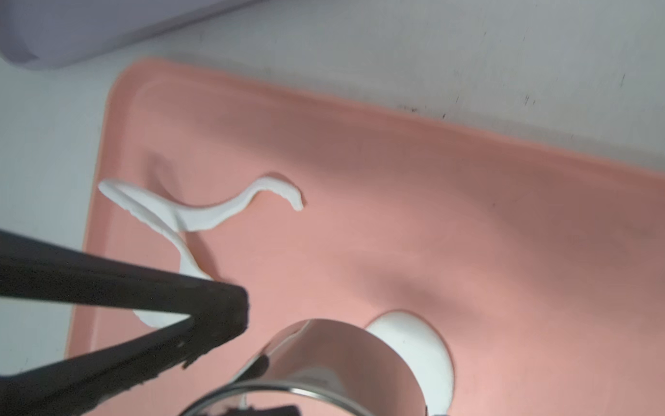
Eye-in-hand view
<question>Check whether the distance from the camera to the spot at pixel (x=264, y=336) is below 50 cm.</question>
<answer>yes</answer>
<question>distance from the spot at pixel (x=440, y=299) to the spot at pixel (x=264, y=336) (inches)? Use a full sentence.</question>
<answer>From the spot at pixel (x=440, y=299) to the spot at pixel (x=264, y=336) it is 4.5 in.</answer>
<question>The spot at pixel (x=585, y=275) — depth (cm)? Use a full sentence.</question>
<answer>Relative to the camera, the spot at pixel (x=585, y=275) sits at a depth of 13.6 cm.</answer>
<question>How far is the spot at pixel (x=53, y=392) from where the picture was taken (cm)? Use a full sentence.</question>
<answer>Seen from the camera, the spot at pixel (x=53, y=392) lies at a depth of 9.8 cm.</answer>
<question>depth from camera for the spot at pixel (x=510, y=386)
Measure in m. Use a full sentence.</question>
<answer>From the lens, the spot at pixel (x=510, y=386) is about 0.147 m away.</answer>
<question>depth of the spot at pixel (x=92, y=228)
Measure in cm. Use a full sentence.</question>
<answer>From the viewpoint of this photo, the spot at pixel (x=92, y=228) is 26.8 cm away.</answer>
